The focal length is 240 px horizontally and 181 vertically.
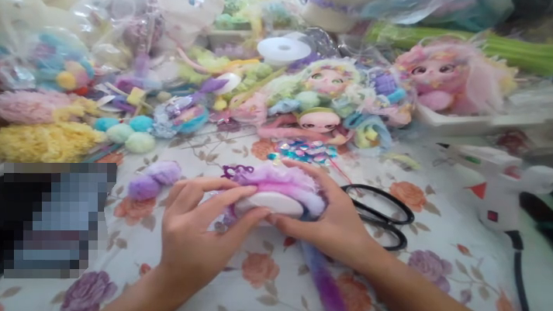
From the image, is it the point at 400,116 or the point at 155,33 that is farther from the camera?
the point at 155,33

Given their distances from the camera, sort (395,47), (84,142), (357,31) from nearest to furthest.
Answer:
(84,142) → (395,47) → (357,31)

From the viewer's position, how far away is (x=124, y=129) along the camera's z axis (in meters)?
0.325

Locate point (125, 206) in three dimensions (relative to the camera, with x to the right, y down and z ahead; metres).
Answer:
(-0.188, 0.084, 0.285)

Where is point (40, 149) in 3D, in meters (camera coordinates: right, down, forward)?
(-0.290, -0.010, 0.266)

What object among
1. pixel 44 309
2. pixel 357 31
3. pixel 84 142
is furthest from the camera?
pixel 357 31

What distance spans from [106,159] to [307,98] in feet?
1.038

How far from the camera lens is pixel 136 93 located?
36.6 cm

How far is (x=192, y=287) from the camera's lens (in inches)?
8.03

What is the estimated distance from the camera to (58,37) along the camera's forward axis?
319 millimetres

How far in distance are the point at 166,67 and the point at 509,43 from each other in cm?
58.3

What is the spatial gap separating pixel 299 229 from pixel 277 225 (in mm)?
22

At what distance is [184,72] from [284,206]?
0.349 meters

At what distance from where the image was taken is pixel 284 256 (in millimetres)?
281

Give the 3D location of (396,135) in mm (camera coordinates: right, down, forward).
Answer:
(187, -44, 409)

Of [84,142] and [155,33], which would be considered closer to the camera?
[84,142]

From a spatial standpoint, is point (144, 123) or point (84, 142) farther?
point (144, 123)

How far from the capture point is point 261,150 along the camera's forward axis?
0.372 metres

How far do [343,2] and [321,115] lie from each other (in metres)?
0.303

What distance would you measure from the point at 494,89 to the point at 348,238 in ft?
1.047

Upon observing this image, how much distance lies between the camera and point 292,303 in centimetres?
25.5

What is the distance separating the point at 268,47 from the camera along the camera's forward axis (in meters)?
0.413

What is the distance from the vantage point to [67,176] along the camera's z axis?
0.264 m
